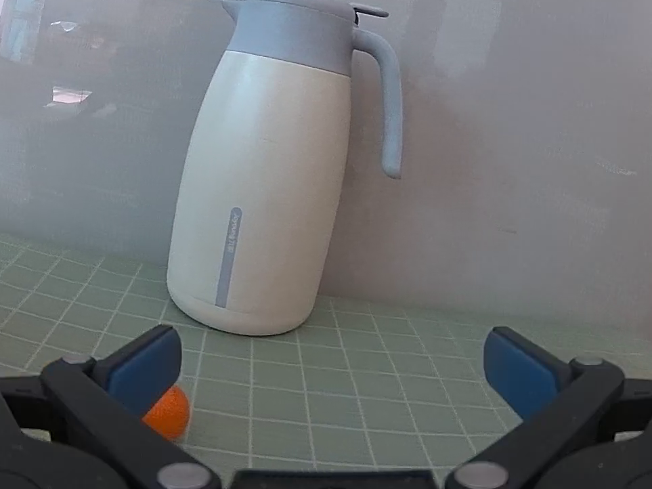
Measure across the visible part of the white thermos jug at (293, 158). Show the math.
Actual size ≈ 25.4 cm
Opposite edges: (252, 336), (331, 0)
Apparent size = √((331 - 252)² + (336 - 0)²) = 345 px
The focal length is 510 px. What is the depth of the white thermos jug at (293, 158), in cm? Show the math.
Depth = focal length × actual size / apparent size = 510 × 25.4 / 345 = 37.5 cm
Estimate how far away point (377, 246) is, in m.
0.50
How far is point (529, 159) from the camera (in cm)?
50.5
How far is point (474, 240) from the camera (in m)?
0.52
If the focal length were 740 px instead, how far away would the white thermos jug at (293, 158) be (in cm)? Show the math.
Depth = focal length × actual size / apparent size = 740 × 25.4 / 345 = 54.5 cm
